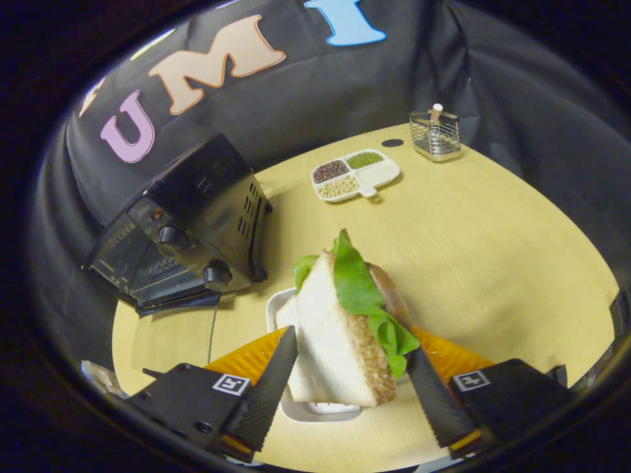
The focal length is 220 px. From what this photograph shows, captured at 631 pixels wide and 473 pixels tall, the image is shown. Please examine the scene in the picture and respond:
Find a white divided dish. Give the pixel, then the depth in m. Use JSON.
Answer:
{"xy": [355, 174], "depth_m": 0.359}

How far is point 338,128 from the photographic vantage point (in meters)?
0.560

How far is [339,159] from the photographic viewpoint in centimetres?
42.9

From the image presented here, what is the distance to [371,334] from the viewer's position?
94mm

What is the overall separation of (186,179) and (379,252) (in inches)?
9.58

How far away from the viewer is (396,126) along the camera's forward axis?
1.693 ft

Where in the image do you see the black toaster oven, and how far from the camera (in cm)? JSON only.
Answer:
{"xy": [200, 210], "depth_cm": 21.3}

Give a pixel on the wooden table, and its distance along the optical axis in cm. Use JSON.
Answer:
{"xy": [483, 263], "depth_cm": 17.9}

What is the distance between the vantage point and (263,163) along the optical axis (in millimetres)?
631

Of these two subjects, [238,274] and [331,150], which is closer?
[238,274]

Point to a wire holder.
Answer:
[436, 135]

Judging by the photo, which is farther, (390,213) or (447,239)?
(390,213)

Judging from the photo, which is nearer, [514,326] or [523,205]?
[514,326]

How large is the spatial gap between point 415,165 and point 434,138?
0.227ft

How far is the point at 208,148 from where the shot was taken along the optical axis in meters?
0.252

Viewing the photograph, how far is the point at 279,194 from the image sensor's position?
43.3cm

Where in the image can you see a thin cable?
(212, 332)

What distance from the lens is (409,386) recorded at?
0.132m

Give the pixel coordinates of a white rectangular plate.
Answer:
(275, 306)

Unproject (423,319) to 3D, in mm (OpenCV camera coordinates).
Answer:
(101, 92, 173)

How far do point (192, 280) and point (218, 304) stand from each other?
0.223 ft

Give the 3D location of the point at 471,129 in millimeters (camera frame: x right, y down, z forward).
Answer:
(538, -463, 535)

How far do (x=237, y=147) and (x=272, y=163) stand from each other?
0.427 feet
